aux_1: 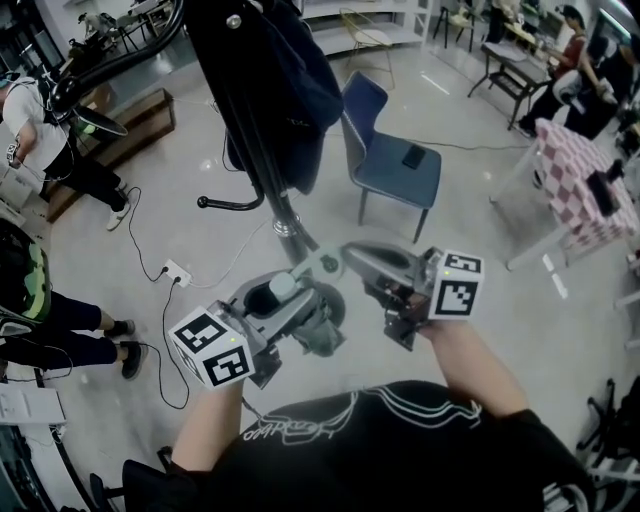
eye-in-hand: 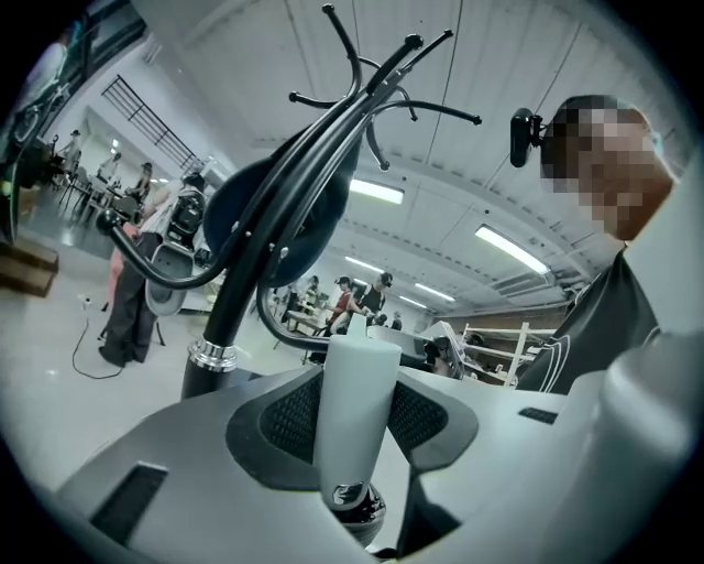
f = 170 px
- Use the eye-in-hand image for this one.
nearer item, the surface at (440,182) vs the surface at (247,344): the surface at (440,182)
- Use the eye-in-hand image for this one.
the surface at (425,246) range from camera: 304cm
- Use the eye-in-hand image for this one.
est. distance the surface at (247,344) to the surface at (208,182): 234cm
